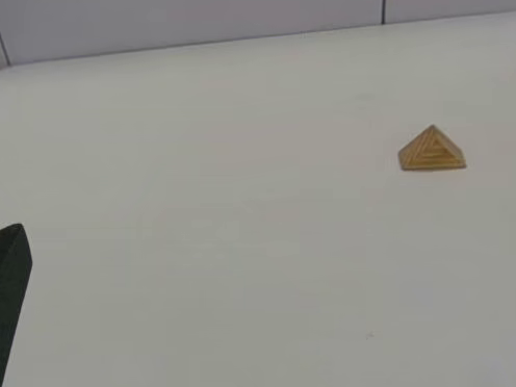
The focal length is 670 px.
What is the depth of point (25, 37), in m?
0.69
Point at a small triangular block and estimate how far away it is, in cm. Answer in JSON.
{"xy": [429, 152], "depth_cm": 49.7}
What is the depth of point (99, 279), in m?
0.44
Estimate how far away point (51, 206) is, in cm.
50.5
